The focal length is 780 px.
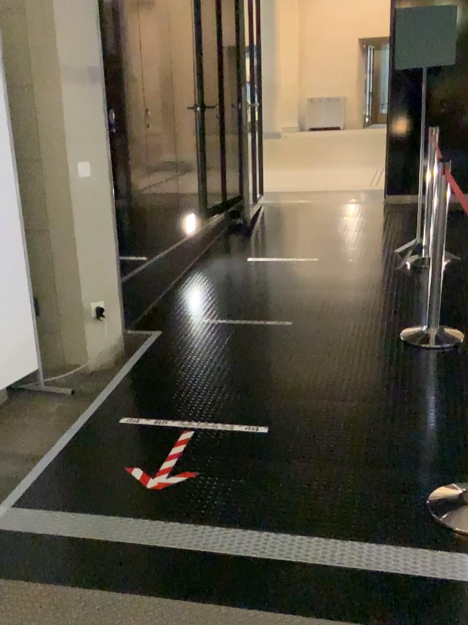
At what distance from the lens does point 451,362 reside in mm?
4217

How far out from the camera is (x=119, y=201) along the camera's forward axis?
16.1 feet

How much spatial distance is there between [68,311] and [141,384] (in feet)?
2.47

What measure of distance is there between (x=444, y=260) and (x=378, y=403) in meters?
1.16

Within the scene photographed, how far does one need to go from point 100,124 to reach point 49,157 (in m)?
0.41

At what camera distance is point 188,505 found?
297 centimetres

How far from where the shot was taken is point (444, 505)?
2893 mm

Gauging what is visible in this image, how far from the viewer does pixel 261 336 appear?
15.7ft

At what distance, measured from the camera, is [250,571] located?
2.59 metres

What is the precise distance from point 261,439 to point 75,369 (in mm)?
1678

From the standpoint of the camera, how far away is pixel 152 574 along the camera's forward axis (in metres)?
2.58

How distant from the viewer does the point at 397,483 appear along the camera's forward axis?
10.1ft

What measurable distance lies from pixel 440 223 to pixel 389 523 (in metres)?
2.14

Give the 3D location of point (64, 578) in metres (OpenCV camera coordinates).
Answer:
(-0.58, 0.90, 2.57)

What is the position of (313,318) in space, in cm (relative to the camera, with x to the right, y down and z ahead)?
(50, 4, 499)

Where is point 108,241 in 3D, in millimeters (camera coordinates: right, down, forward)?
(-768, -430, 4760)

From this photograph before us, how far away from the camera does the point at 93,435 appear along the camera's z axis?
359 cm
